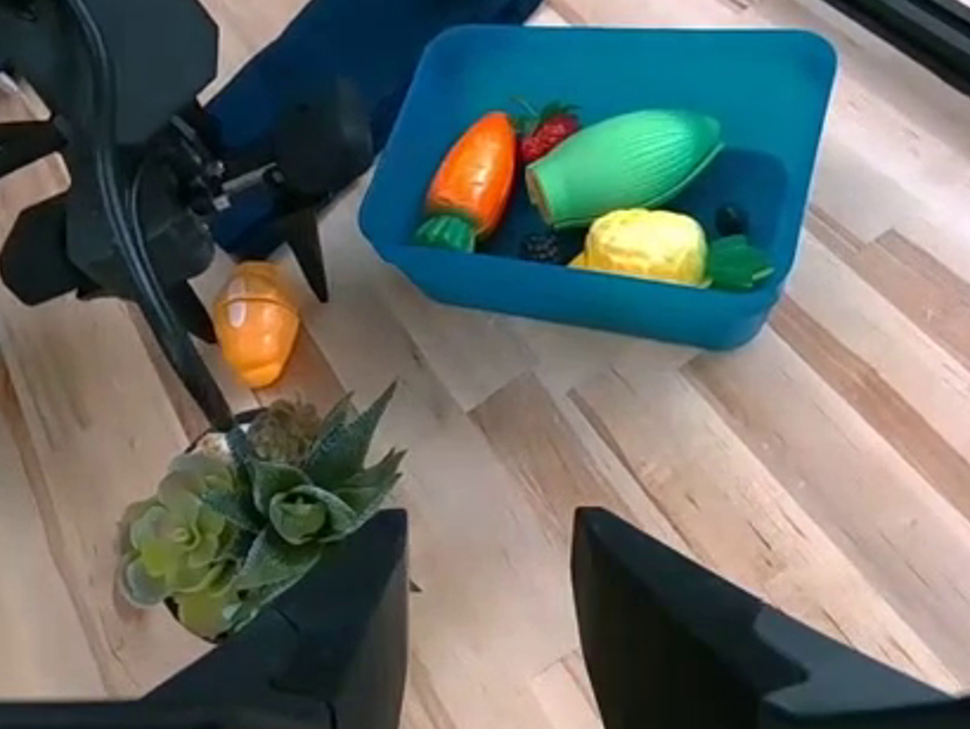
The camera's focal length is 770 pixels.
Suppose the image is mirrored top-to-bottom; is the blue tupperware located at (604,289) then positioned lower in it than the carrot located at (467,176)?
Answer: no
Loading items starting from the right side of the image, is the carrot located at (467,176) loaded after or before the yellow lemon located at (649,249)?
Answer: after
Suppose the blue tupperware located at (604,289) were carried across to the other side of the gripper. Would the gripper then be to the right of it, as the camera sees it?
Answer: yes
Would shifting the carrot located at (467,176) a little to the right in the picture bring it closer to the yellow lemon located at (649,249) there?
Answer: yes
